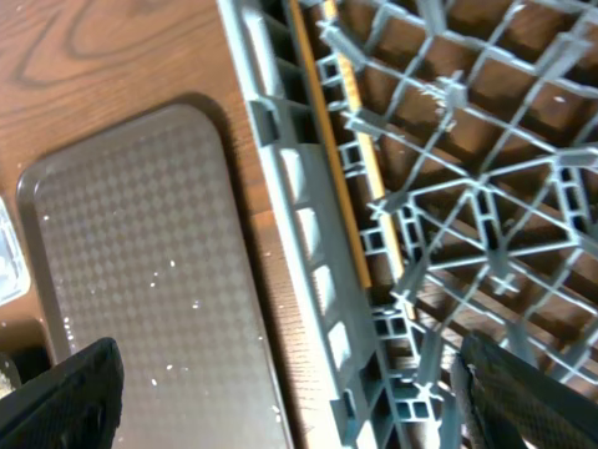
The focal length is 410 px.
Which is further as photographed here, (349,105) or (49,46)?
(49,46)

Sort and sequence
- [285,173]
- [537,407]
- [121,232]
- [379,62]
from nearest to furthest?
[537,407], [285,173], [379,62], [121,232]

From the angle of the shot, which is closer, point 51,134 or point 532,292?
point 532,292

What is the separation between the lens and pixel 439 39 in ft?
0.94

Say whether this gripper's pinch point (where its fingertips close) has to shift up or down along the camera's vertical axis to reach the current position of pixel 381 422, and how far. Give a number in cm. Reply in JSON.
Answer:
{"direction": "down", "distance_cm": 11.4}

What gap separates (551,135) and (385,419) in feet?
0.77

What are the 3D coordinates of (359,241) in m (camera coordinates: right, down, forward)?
(0.045, 0.013, 0.311)

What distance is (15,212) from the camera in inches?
19.52

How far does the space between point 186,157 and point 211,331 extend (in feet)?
0.56

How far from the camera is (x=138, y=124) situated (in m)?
0.39

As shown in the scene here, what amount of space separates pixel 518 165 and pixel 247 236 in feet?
0.73

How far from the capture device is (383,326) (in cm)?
31.9

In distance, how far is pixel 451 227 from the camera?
0.931 feet

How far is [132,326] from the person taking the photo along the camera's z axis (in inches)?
17.23

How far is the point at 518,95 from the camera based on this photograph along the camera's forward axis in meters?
0.27

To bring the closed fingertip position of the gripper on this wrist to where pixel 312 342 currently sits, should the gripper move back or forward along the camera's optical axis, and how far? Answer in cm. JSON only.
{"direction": "forward", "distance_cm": 15.1}

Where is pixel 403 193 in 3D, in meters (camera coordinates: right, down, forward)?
(0.073, -0.022, 0.288)

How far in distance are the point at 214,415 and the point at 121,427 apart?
14.2 centimetres

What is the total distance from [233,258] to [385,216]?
15.2 cm

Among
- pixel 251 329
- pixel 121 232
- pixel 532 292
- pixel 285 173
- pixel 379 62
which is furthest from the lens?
pixel 121 232

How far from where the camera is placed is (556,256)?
0.27 meters

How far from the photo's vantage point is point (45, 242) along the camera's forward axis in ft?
1.57

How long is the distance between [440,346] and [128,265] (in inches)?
12.52

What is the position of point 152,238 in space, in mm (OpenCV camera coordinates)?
(-152, 15, 412)

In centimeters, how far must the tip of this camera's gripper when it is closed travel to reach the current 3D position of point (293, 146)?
19.5

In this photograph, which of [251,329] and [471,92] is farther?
[251,329]

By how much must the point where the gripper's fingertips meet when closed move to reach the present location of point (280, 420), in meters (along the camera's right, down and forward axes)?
(-0.013, 0.149, 0.283)
